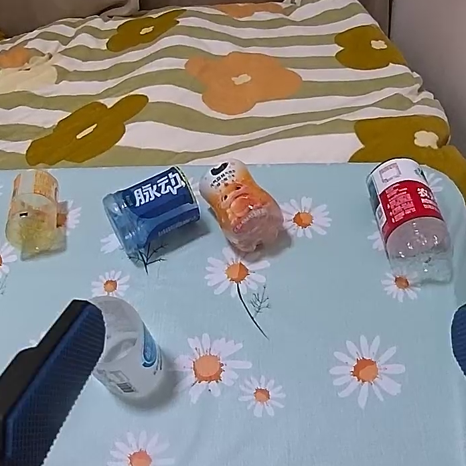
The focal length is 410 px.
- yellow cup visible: Yes
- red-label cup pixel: (406,213)
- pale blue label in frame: Yes
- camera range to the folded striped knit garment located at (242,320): Not in this picture
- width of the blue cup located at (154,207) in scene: 58 mm
